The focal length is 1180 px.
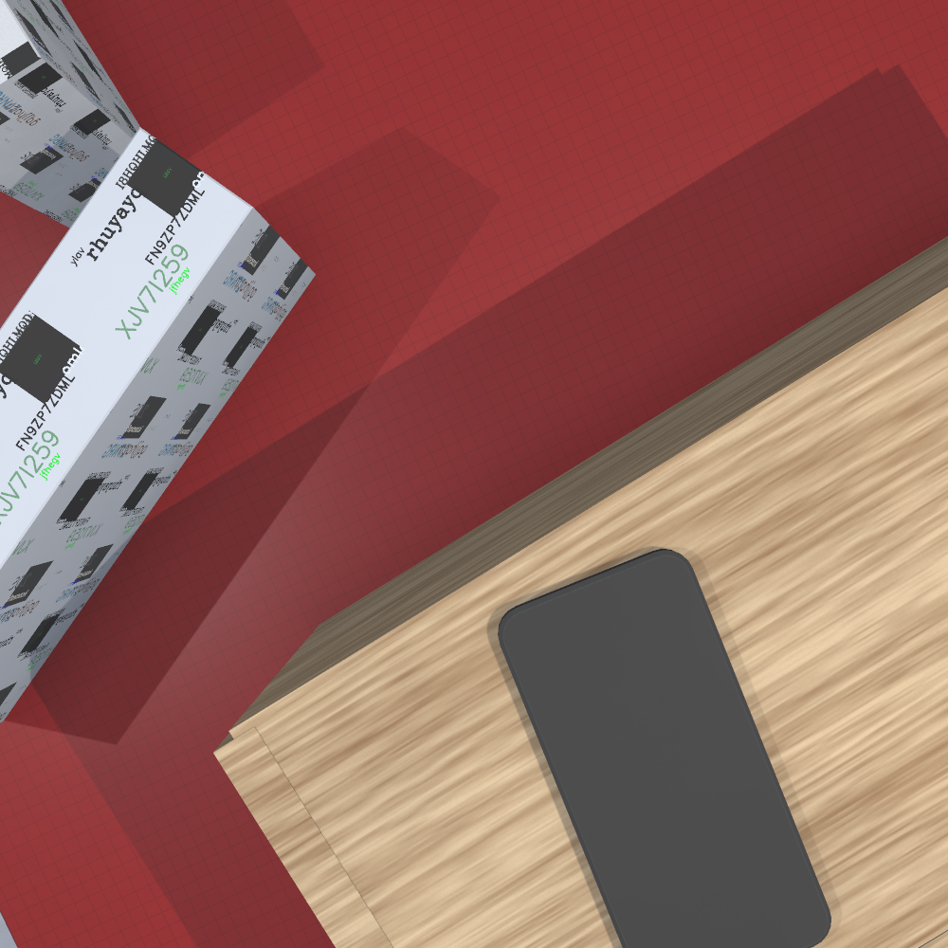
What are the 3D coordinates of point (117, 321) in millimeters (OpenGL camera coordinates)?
(-141, 60, -467)

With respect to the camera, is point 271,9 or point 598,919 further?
point 271,9

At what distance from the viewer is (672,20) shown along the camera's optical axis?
650 millimetres

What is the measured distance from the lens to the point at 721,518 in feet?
1.35

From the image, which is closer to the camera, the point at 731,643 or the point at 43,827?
the point at 731,643

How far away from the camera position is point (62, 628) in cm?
64.2

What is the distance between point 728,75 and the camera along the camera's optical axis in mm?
650

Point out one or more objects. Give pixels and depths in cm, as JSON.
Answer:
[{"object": "phone", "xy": [662, 762], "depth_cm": 40.5}]

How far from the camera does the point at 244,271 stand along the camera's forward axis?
0.52m

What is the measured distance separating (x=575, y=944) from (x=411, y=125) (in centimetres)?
43.4

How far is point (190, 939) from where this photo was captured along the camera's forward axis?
2.173ft

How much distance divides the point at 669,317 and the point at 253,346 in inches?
8.96

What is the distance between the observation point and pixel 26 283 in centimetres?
65.3

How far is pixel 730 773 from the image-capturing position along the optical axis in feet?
1.33

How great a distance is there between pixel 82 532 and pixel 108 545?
6.7 centimetres

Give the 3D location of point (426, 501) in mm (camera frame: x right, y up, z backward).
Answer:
(-27, -15, -656)

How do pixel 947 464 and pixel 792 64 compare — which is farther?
pixel 792 64

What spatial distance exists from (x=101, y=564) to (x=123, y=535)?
0.063 ft
